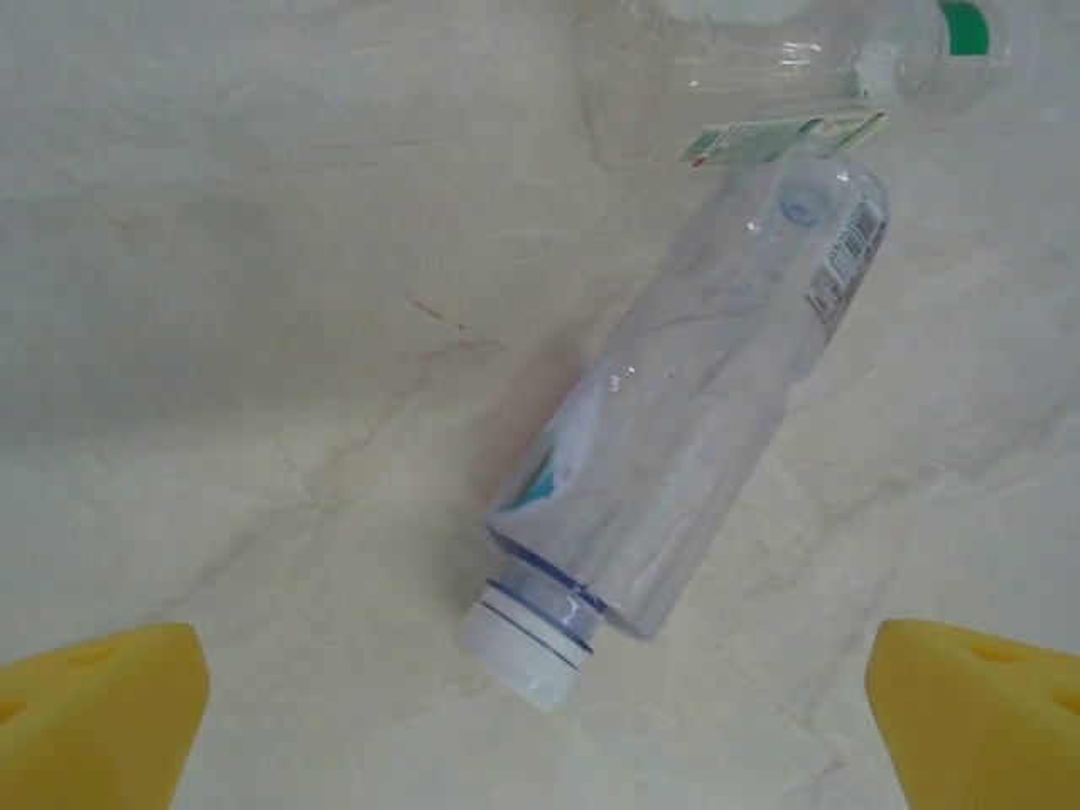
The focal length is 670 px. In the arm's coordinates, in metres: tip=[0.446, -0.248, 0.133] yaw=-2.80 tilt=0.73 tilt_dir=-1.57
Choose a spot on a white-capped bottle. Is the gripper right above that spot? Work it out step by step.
White-capped bottle: pixel (604, 518)
Where the gripper would land: (429, 608)
Offset right in the picture ≈ 0.037 m
Offset up in the picture ≈ 0.023 m
Picture right, in the arm's axes = (cos(yaw), sin(yaw)) = (cos(-2.80), sin(-2.80)) = (-0.942, -0.335)
Picture up, in the arm's axes = (-sin(yaw), cos(yaw)) = (0.335, -0.942)
Move = offset right * picture right + offset up * picture up = 0.037 * (-0.942, -0.335) + 0.023 * (0.335, -0.942) = (-0.027, -0.034) m
Goal = tip + move = (0.446, -0.248) + (-0.027, -0.034) = (0.419, -0.282) m
Length of the move = sqrt((-0.027)^2 + (-0.034)^2) = 0.043 m
Lined up (within 0.02 m)? 0.043 >= 0.02, so no
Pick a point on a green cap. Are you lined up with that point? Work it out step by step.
Green cap: pixel (969, 32)
Where the gripper would land: (429, 608)
Offset right in the picture ≈ 0.173 m
Offset up in the picture ≈ 0.188 m
Picture right, in the arm's axes = (cos(yaw), sin(yaw)) = (cos(-2.80), sin(-2.80)) = (-0.942, -0.335)
Picture up, in the arm's axes = (-sin(yaw), cos(yaw)) = (0.335, -0.942)
Move = offset right * picture right + offset up * picture up = 0.173 * (-0.942, -0.335) + 0.188 * (0.335, -0.942) = (-0.100, -0.235) m
Goal = tip + move = (0.446, -0.248) + (-0.100, -0.235) = (0.346, -0.483) m
Length of the move = sqrt((-0.100)^2 + (-0.235)^2) = 0.255 m
Lined up (within 0.02 m)? 0.255 >= 0.02, so no
